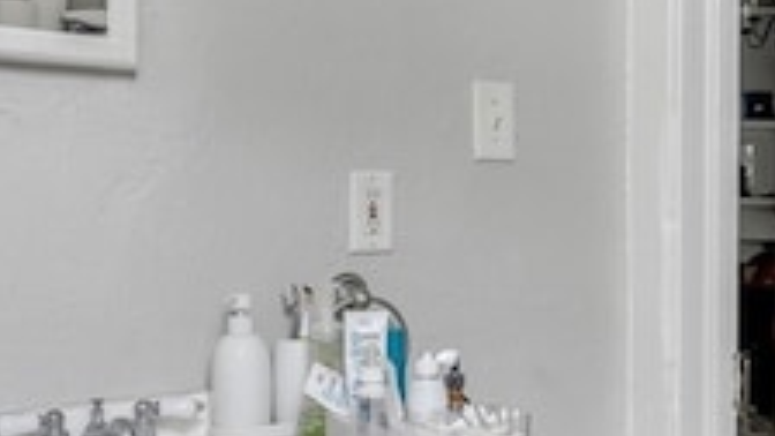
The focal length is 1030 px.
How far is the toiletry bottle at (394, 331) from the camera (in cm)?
139.6
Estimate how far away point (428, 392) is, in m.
1.185
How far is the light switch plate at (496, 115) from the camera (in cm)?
160.4
